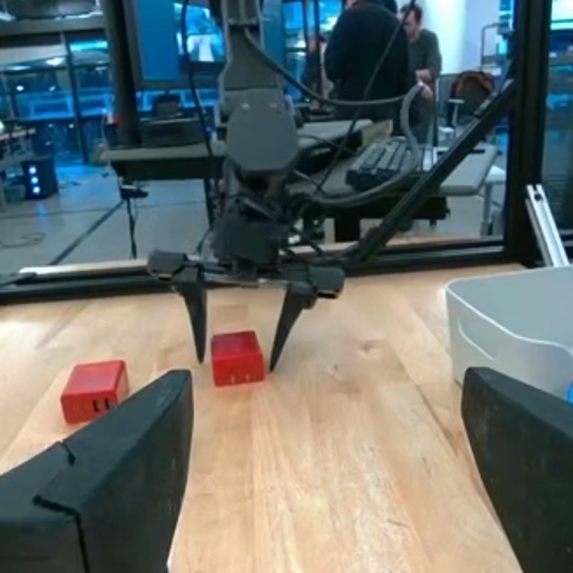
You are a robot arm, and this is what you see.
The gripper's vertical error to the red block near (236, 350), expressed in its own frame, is 7 in down.
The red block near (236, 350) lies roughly 16 in from the fingertips.
